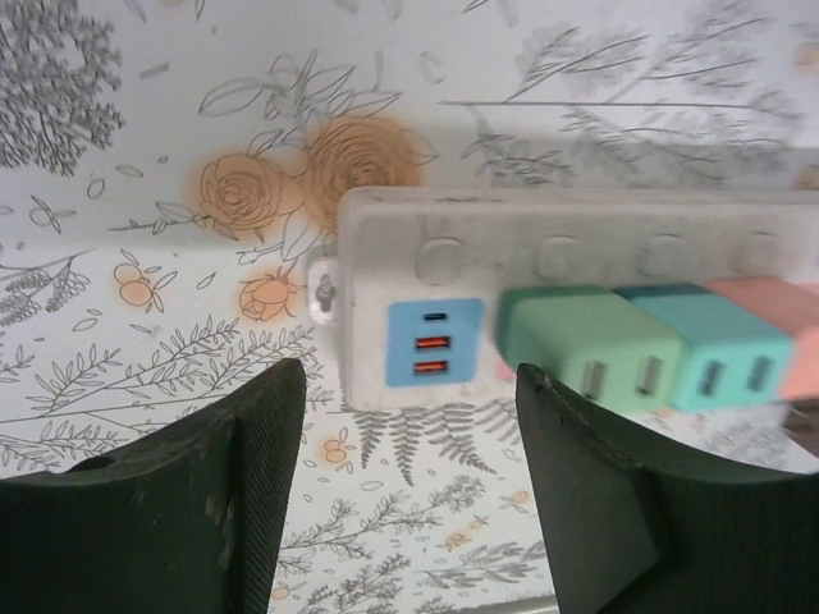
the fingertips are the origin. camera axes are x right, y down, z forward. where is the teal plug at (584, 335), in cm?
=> [4.9, -1.1, -0.9]
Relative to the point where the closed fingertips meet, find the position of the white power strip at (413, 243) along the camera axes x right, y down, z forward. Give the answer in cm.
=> [0.2, -3.9, 1.1]
